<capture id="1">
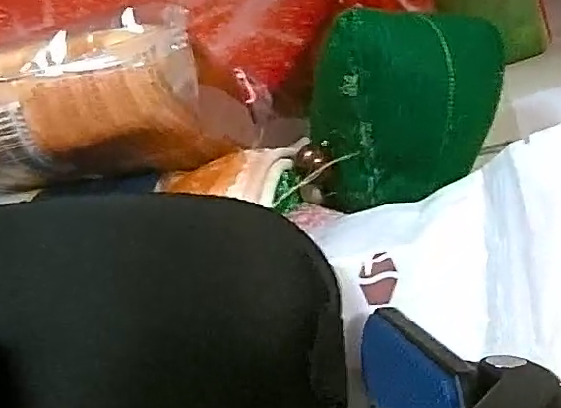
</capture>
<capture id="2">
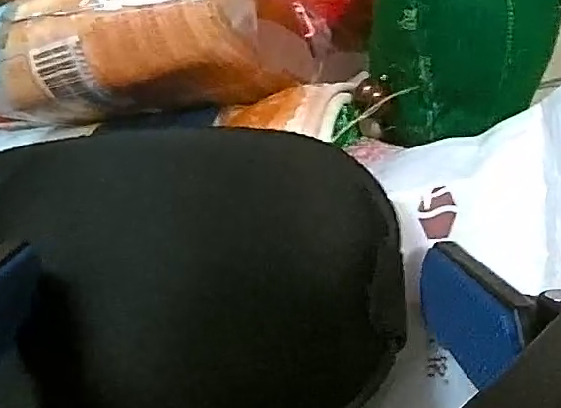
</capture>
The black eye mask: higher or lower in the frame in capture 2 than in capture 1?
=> Higher.
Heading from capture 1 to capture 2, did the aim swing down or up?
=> Down.
